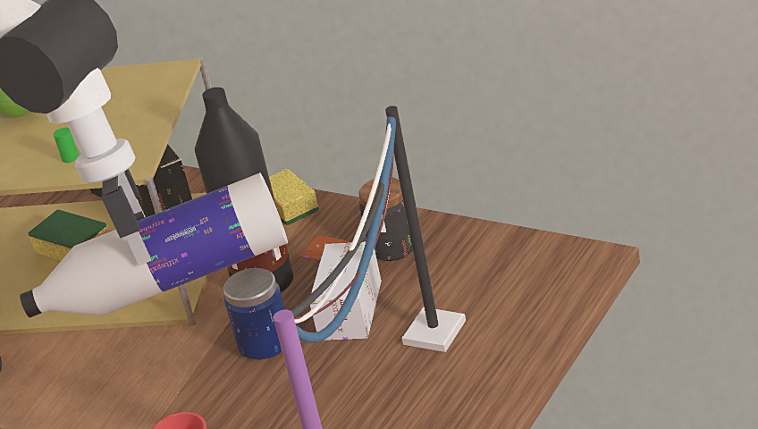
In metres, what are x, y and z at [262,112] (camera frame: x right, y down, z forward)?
(-0.288, -0.253, 3.974)

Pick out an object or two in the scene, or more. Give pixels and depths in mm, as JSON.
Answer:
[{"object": "cylinder", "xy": [65, 145], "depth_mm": 2149}, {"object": "jar", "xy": [254, 312], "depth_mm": 2084}]

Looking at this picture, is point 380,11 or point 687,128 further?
point 380,11

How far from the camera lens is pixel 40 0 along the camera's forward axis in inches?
186.98

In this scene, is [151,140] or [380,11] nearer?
[151,140]

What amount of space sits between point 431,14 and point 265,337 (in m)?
2.27

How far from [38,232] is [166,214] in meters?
0.61

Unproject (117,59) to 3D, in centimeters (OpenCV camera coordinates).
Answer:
(-70.6, -41.9, 434.6)

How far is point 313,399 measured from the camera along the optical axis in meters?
1.82

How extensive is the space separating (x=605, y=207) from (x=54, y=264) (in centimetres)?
138.5

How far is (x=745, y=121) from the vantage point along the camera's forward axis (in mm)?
3570

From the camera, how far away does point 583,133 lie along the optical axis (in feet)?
11.95

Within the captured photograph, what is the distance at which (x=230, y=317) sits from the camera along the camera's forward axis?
2.11m

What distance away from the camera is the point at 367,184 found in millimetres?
2251

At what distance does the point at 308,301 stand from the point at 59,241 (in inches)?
27.58

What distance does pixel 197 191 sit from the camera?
2511 mm

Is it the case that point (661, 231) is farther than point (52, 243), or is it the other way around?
point (661, 231)

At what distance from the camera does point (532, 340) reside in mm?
2072
